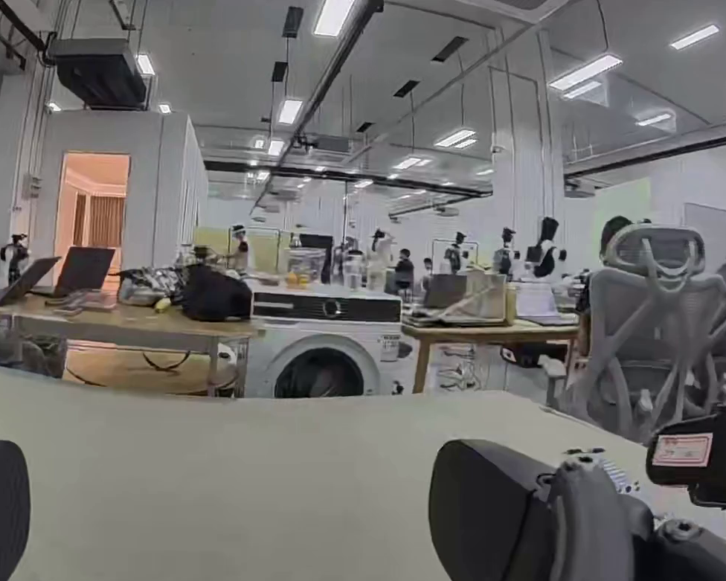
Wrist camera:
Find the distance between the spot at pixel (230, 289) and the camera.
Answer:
1.42 meters
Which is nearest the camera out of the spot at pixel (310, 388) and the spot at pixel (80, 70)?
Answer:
The spot at pixel (310, 388)
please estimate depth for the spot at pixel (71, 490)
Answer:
0.51 meters
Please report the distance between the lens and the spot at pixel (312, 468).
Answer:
0.80 meters
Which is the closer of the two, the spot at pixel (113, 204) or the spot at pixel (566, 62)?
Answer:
The spot at pixel (113, 204)
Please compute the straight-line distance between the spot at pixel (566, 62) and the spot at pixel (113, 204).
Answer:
8.97 meters
